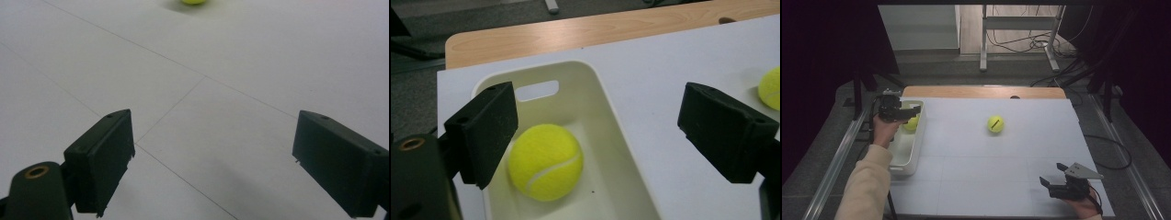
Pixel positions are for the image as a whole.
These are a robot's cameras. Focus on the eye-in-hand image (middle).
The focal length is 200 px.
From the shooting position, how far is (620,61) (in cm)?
30.8

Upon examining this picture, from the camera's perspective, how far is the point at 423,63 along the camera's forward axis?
3.596ft

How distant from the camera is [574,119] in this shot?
0.227 metres

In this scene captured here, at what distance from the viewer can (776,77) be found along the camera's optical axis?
0.865 feet

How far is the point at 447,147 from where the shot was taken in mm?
67

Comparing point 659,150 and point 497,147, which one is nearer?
point 497,147

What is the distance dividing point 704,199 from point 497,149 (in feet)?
0.748

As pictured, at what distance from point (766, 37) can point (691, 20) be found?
0.139m

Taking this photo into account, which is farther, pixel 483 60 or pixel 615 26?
pixel 615 26

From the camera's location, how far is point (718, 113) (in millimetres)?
75

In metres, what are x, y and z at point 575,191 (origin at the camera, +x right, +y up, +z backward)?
(-0.010, -0.084, -0.205)

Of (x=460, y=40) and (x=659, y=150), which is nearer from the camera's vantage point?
(x=659, y=150)

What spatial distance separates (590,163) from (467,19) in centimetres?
150.9

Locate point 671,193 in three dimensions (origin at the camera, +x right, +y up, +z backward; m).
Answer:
(0.093, -0.091, -0.215)

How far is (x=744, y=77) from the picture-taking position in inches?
12.53

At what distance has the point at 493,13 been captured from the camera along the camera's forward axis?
137.2cm

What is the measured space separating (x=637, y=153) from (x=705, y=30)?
11.52 inches
